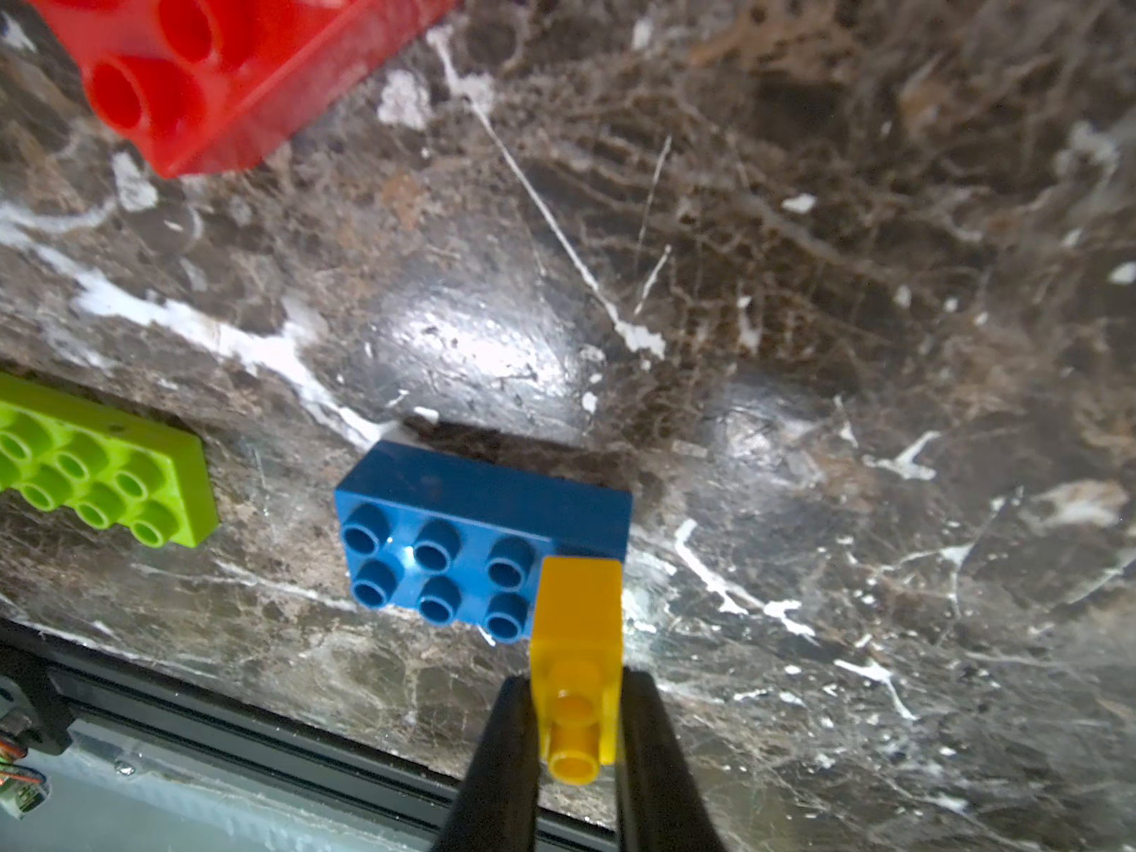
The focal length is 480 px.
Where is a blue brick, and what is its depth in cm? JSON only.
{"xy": [457, 533], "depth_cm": 10.2}
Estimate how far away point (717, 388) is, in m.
0.097
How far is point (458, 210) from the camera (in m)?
0.089
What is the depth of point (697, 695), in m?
0.146
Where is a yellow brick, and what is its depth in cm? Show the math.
Pixel: (578, 651)
Endpoints: (531, 671), (622, 671)
Apparent span = 622 - 531 = 91 px
True span ~ 1.6 cm
Distance = focal length * true span / apparent span = 480 * 1.6 / 91 = 8.4 cm
